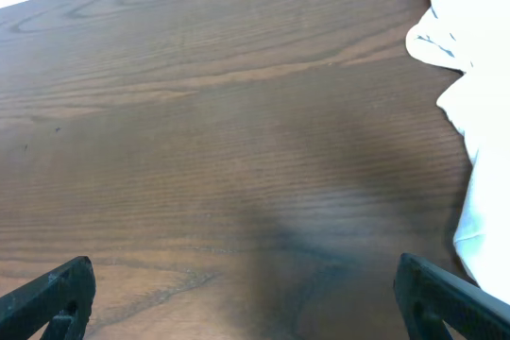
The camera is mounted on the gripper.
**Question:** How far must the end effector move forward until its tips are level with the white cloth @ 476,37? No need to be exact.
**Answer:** 7 inches.

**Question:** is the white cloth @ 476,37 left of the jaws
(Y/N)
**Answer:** N.

